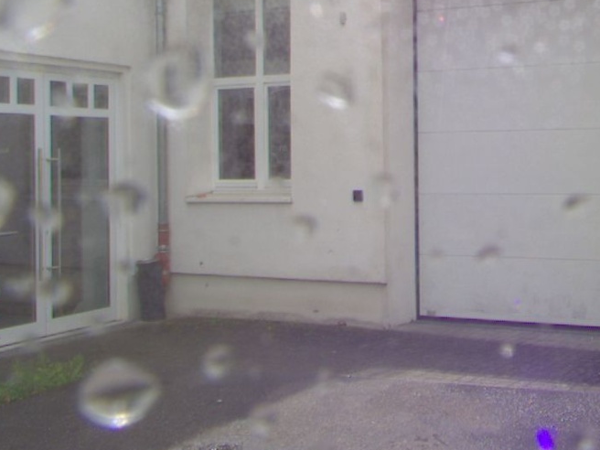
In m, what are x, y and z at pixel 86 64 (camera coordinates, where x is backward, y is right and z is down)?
(-9.43, -2.09, -1.56)

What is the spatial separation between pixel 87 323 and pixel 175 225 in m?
1.31

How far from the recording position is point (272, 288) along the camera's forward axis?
376 inches

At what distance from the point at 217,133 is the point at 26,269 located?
9.04 ft

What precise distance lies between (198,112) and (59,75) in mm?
1504

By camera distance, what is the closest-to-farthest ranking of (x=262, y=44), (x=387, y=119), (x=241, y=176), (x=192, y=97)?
(x=387, y=119), (x=192, y=97), (x=241, y=176), (x=262, y=44)

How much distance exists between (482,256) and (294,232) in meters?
1.92

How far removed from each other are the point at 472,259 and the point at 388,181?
1185 millimetres

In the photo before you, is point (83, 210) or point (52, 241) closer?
point (52, 241)

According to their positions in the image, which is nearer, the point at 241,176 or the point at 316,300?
the point at 316,300

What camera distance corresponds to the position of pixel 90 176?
10.5 meters

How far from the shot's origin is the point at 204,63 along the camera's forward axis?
10164 mm

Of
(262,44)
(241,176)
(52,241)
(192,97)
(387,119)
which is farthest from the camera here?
(262,44)

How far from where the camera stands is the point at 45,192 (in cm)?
918

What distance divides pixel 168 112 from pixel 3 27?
6.60ft

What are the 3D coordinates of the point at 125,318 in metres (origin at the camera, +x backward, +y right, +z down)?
(-10.01, -1.77, 0.92)

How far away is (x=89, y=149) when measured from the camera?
411 inches

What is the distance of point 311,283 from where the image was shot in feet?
30.4

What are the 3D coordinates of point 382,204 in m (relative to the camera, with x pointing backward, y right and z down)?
(-8.71, 0.80, -0.19)

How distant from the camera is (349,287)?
29.6ft

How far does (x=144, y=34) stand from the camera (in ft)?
33.0

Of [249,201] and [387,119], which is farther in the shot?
[249,201]

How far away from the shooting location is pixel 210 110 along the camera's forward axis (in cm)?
1027
